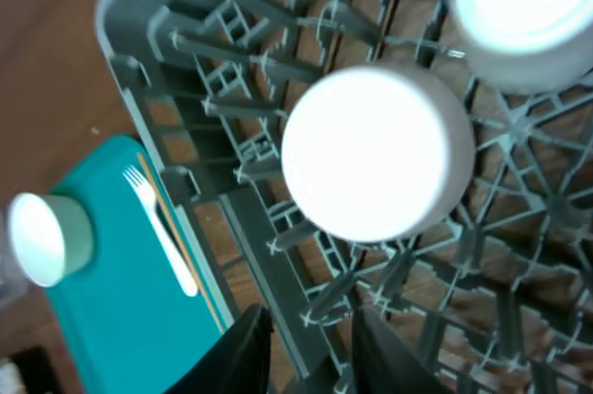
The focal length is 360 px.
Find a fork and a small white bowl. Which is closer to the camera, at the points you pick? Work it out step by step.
Fork: at (145, 191), depth ~ 40.5 cm
Small white bowl: at (49, 225), depth ~ 44.9 cm
Depths: 40.5 < 44.9
Closer to the camera: fork
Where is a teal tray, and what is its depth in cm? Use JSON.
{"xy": [139, 330], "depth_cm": 46.2}
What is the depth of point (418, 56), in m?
0.263
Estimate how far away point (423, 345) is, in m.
0.271
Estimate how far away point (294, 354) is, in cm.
28.3
